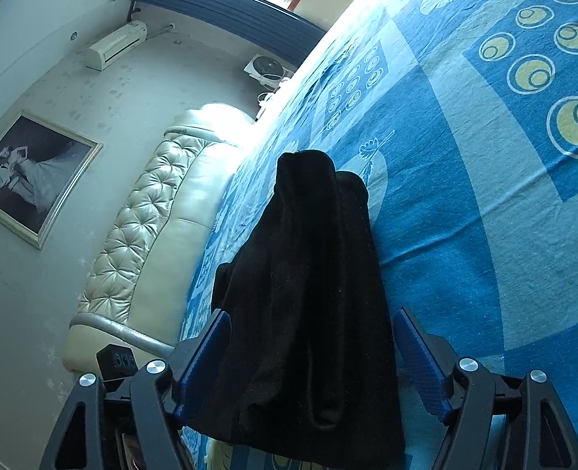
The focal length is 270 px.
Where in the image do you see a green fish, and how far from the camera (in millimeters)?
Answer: can't see any green fish
Which is further into the scene, the spot at pixel [415, 283] or the sheet @ [504, 214]?
Answer: the spot at pixel [415, 283]
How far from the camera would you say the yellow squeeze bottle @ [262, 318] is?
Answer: can't see any yellow squeeze bottle
